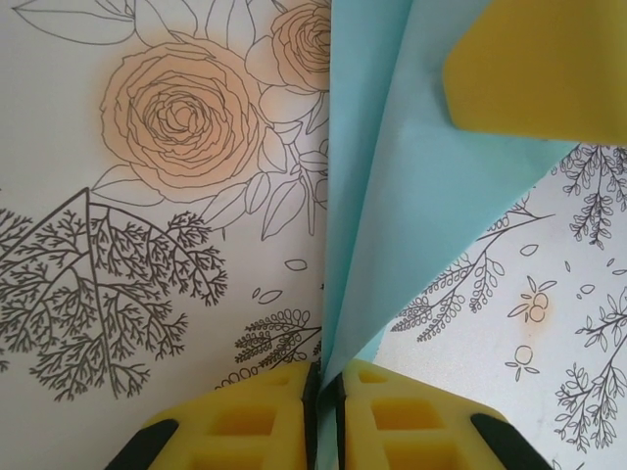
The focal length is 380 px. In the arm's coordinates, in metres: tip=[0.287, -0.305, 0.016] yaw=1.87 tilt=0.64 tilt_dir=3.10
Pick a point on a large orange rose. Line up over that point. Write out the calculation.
Large orange rose: at (181, 117)
Where the gripper would land: (324, 375)
Offset right in the image ≈ -0.036 m
Offset up in the image ≈ 0.064 m
Image right, in the arm's axes = (cos(yaw), sin(yaw)) = (cos(1.87), sin(1.87)) = (-0.295, 0.956)
Image up, in the arm's axes = (-sin(yaw), cos(yaw)) = (-0.956, -0.295)
Move = offset right × image right + offset up × image up = -0.036 × (-0.295, 0.956) + 0.064 × (-0.956, -0.295) = (-0.051, -0.053) m
New position = tip + move = (0.287, -0.305) + (-0.051, -0.053) = (0.236, -0.358) m
Distance to move = √((-0.051)² + (-0.053)²) = 0.074 m
Already lined up (within 0.02 m)? 0.074 ≥ 0.02, so no
